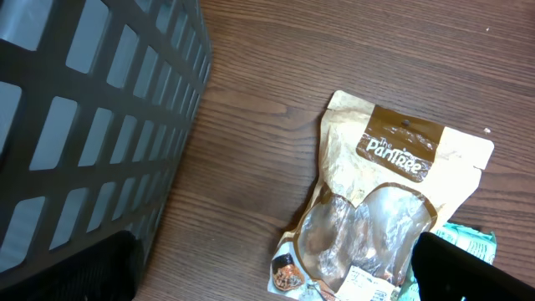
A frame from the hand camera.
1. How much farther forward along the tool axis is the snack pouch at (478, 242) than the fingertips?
12.6 centimetres
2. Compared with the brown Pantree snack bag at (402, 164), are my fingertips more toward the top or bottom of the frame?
bottom
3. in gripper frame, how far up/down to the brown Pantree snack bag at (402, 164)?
down by 5.4 centimetres
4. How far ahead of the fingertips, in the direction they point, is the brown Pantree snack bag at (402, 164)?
15.9 centimetres
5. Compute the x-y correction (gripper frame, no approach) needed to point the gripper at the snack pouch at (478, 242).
right by 20.6 centimetres / down by 12.4 centimetres
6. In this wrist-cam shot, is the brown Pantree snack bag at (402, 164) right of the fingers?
yes
